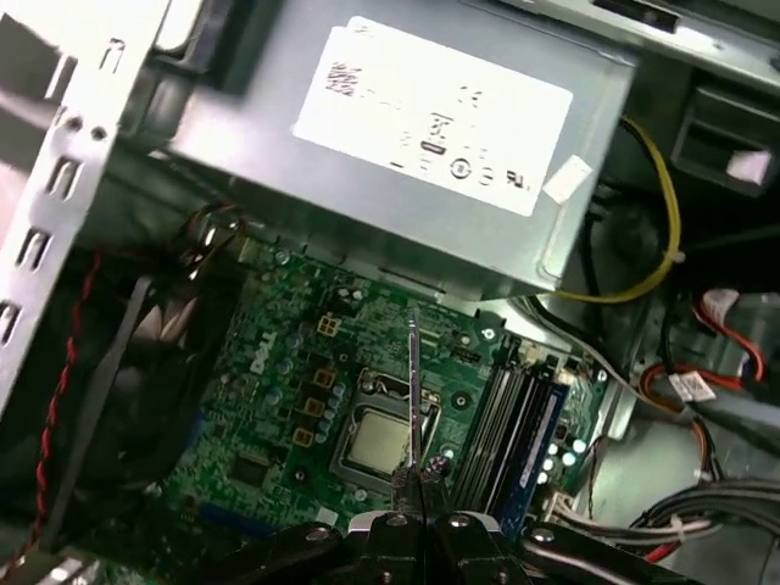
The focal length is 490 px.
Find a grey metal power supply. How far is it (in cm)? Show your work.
Position in the image: (402, 157)
Opposite edges: (233, 67), (591, 188)
Apparent span = √((591 − 233)² + (188 − 67)²) = 378 px
True span ≈ 11.8 cm
Distance = focal length × true span / apparent span = 490 × 11.8 / 378 = 15.3 cm
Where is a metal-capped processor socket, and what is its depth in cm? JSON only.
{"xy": [372, 440], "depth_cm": 28.3}
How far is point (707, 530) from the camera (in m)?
0.23
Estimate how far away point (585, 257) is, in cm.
30.2
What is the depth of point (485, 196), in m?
0.15
